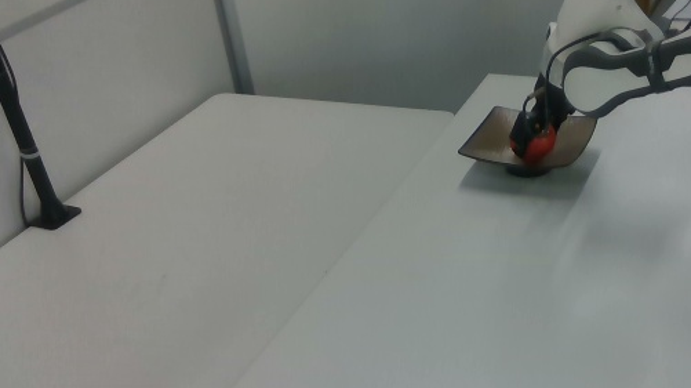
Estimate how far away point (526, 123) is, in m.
1.408
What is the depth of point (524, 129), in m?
1.416
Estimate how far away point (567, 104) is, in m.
1.391
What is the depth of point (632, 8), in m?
1.225
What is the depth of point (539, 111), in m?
1.416
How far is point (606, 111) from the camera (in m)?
1.215
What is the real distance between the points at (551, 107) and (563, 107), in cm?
2.0
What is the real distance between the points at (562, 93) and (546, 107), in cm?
4.1
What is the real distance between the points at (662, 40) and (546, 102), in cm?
22.2
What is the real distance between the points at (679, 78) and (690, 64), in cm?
2.5
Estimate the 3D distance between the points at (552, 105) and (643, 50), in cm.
27.2
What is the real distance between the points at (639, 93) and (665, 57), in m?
0.066
